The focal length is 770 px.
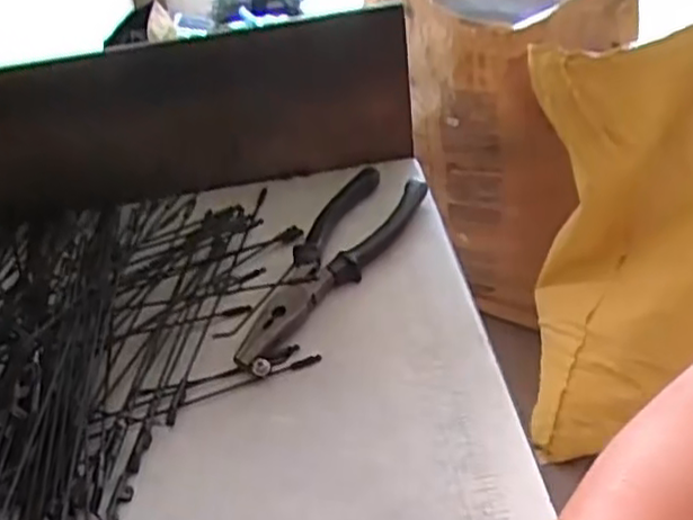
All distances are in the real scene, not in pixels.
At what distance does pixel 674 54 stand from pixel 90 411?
784 millimetres

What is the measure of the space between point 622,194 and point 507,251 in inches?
10.32

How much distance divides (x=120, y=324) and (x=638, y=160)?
78.4 centimetres

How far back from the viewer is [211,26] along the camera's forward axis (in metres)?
1.913

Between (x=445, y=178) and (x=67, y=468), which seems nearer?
(x=67, y=468)

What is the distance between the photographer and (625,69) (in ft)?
2.960

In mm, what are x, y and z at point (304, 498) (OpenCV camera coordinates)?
(-19, 109, 355)

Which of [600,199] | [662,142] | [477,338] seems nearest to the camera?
[477,338]

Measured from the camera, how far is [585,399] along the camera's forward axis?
114.8cm

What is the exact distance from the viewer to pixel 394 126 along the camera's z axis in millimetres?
529

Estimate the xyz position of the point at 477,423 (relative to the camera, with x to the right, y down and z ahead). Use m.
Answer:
(0.064, 0.080, 0.377)

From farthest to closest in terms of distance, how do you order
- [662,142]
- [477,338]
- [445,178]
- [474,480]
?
[445,178] → [662,142] → [477,338] → [474,480]

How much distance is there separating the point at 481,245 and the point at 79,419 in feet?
3.240

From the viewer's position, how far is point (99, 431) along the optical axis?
386 millimetres

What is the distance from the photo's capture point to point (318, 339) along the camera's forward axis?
0.425 meters

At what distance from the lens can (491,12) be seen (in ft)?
3.722

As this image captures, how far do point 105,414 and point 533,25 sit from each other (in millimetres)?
863

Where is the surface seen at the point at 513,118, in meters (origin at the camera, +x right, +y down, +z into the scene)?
(0.245, -0.208, 1.138)

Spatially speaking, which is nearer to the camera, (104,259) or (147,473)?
(147,473)

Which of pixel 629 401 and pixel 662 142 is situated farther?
pixel 629 401

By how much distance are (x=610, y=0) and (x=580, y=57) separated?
24.6 centimetres

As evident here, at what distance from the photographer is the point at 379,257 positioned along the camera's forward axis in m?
0.472

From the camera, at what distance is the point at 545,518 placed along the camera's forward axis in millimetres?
338
